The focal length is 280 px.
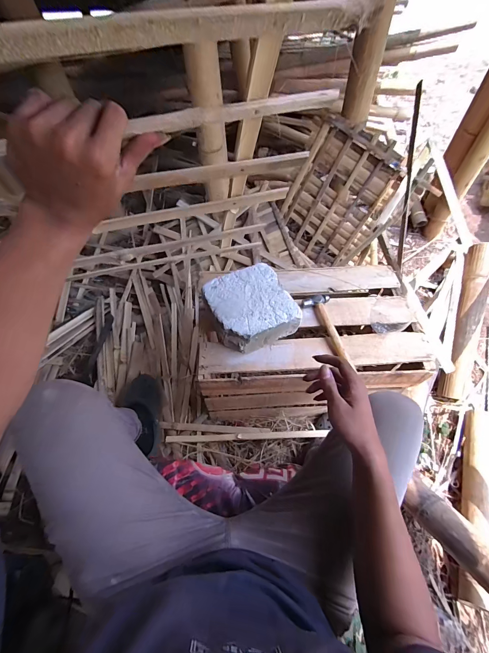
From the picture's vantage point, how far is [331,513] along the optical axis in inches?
16.81

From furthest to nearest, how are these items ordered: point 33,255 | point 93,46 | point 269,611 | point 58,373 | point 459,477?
point 58,373 → point 459,477 → point 269,611 → point 33,255 → point 93,46

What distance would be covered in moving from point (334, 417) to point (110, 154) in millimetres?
378

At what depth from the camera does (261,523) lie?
1.514 feet

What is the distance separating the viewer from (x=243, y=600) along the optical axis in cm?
31.6

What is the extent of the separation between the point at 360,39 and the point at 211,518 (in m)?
1.386

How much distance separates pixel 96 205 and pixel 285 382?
0.560 metres

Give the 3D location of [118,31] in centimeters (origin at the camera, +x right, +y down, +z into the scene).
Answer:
(-8.0, -18.7, 20.1)

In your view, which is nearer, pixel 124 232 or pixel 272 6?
pixel 272 6

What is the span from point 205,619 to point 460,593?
80.4 centimetres

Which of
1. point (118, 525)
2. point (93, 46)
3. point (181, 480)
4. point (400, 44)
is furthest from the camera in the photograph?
point (400, 44)

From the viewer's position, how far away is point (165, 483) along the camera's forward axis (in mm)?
468

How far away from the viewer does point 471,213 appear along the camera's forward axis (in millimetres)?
1515

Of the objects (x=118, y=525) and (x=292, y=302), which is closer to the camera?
(x=118, y=525)

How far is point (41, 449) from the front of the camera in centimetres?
36.3

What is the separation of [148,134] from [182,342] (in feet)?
2.711

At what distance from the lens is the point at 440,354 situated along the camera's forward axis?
2.591ft

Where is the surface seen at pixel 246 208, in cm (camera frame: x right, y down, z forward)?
(0.8, -47.3, 121.7)

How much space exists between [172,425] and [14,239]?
2.396 feet

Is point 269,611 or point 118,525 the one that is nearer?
point 269,611

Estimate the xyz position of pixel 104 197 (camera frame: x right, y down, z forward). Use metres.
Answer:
(-0.128, -0.115, 0.272)

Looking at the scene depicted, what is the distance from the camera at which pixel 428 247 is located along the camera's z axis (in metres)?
1.405

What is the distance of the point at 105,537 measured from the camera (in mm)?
366
